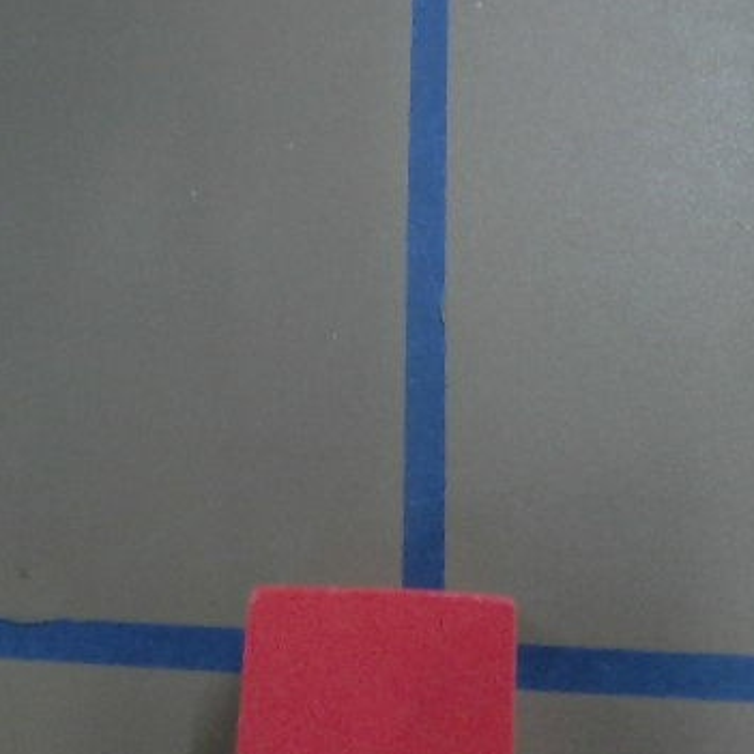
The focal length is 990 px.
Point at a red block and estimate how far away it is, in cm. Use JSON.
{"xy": [377, 692], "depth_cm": 18.6}
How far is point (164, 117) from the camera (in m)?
0.271
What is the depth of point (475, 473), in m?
0.238
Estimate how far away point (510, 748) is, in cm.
18.2
